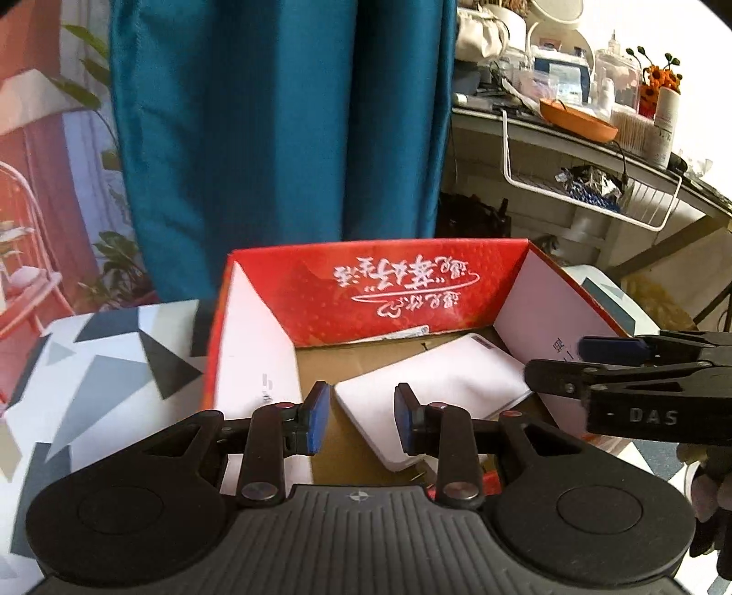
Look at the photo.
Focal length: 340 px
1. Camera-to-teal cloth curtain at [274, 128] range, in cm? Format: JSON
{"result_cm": 29.0}
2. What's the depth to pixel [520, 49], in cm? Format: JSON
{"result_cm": 59.2}
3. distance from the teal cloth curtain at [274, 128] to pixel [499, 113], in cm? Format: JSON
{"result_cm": 35.4}
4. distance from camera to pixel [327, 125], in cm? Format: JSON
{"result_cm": 31.3}
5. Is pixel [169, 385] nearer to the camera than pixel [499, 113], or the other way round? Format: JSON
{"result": "pixel [169, 385]"}
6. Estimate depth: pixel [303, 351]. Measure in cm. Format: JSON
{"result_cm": 34.9}
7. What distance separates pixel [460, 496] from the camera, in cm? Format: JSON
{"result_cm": 5.7}
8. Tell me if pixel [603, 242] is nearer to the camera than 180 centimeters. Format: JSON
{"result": true}
